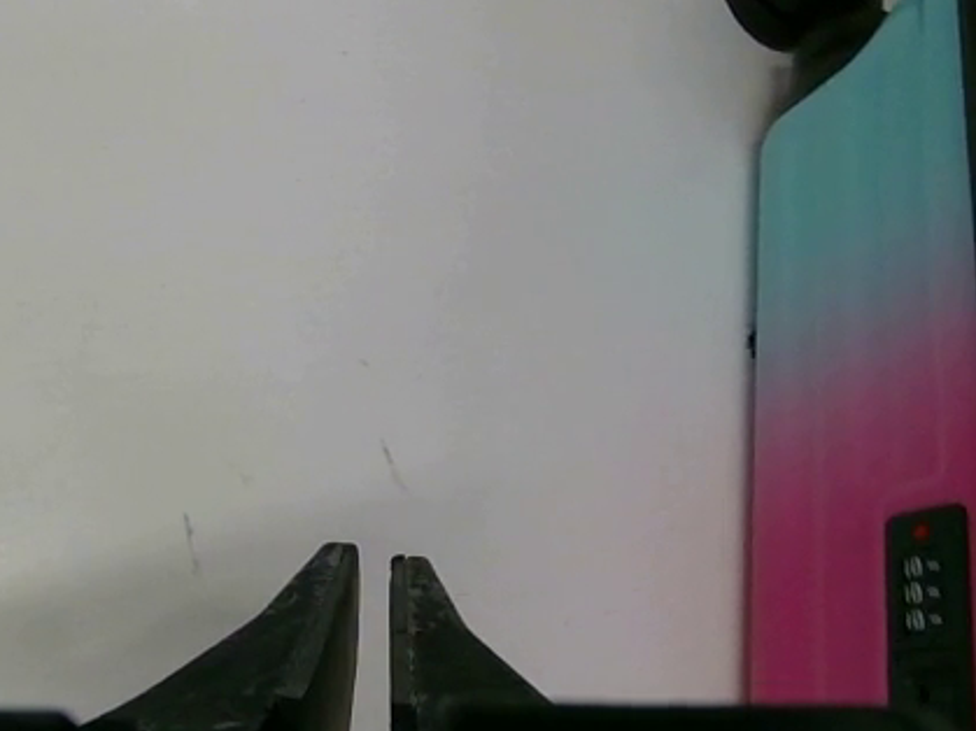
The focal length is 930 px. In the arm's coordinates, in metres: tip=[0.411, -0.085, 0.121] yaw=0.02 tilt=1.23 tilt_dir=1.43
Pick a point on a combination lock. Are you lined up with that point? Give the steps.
Combination lock: pixel (923, 594)
Where the gripper would land, going straight down: (215, 641)
Offset right in the picture ~ 0.162 m
Offset up in the picture ~ 0.011 m
Picture right, in the arm's axes = (cos(yaw), sin(yaw)) = (cos(0.02), sin(0.02)) = (1.000, 0.020)
Picture up, in the arm's axes = (-sin(yaw), cos(yaw)) = (-0.020, 1.000)
Move = offset right * picture right + offset up * picture up = 0.162 * (1.000, 0.020) + 0.011 * (-0.020, 1.000) = (0.162, 0.014) m
New position = tip + move = (0.411, -0.085) + (0.162, 0.014) = (0.573, -0.071) m
Distance to move = sqrt(0.162**2 + 0.014**2) = 0.163 m
Lined up (within 0.02 m)? 0.163 >= 0.02, so no
